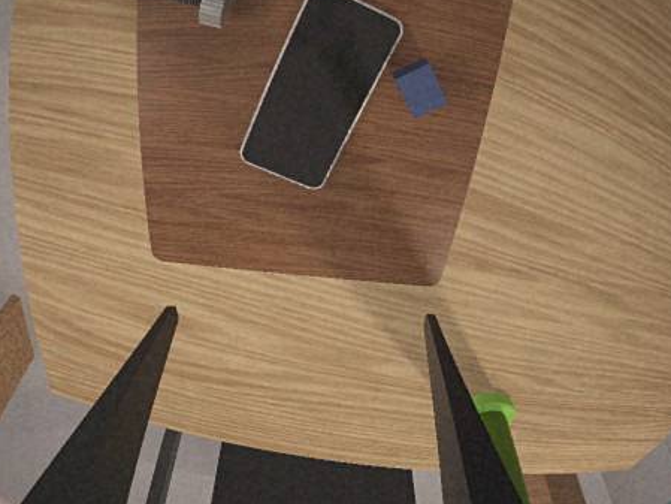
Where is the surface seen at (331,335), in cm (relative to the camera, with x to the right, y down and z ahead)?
(-0.5, 9.2, 48.1)

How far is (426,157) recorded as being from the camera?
365mm

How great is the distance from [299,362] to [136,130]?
0.31 meters

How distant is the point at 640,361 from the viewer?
1.745 feet

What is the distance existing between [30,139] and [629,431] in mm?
998

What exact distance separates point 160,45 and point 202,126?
0.08 metres

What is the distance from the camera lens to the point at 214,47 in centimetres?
31.0

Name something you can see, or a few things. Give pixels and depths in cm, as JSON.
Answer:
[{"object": "block", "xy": [420, 87], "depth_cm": 30.8}, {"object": "phone", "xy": [320, 85], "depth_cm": 32.3}]

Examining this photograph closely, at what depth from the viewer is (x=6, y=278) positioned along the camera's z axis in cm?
151.0

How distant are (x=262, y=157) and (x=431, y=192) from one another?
15.0 cm

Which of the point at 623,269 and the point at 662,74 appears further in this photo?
the point at 623,269

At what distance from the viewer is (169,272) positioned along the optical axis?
43.2 centimetres

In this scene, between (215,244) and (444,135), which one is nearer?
(444,135)

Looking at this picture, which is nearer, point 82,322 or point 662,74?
point 662,74

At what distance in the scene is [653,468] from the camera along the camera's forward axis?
190.1 centimetres

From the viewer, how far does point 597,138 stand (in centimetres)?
35.0

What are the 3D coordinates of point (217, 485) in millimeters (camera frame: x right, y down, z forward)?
(-462, 916, 1527)

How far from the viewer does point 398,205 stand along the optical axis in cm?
39.1
